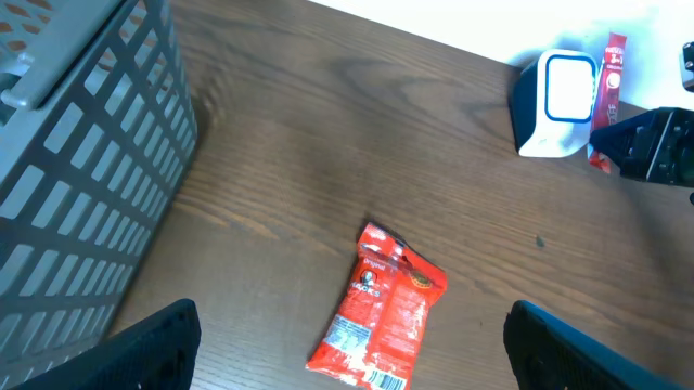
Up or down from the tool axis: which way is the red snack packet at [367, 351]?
down
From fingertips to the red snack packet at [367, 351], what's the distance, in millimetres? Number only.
293
